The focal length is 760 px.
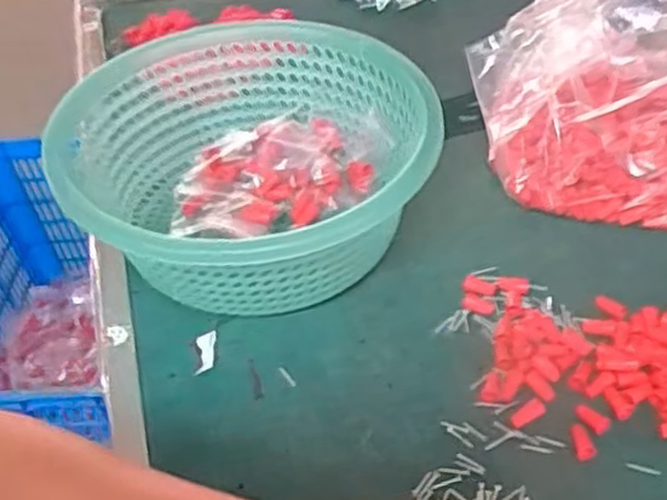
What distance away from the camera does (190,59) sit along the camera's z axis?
67.6 centimetres

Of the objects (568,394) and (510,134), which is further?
(510,134)

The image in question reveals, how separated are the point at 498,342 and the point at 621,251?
5.43 inches

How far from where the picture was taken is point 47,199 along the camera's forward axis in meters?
1.716

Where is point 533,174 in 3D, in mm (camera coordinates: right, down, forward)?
(166, -61, 629)

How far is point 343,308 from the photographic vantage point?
0.580m

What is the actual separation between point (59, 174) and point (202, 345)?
14.7 cm

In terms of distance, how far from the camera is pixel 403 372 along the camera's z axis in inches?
20.66

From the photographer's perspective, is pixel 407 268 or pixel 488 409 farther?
pixel 407 268

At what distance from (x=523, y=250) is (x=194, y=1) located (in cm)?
56.3

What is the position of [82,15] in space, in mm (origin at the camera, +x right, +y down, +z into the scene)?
(-276, -257, 923)

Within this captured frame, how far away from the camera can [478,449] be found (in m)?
0.469

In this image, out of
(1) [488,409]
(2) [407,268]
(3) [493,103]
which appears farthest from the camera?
(3) [493,103]

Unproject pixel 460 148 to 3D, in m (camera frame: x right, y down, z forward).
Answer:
(0.118, -0.092, 0.709)

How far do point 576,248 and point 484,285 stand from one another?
8.8 cm

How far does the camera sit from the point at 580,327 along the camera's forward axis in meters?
0.530

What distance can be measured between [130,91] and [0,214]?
110.4 cm

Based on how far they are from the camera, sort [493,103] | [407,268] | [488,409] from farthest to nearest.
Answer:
[493,103]
[407,268]
[488,409]

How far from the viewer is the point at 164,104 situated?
0.677m

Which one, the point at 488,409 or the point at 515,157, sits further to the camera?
the point at 515,157

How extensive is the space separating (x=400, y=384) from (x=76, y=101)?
0.332m

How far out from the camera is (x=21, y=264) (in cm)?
169.9

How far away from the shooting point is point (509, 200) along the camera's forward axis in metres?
0.652
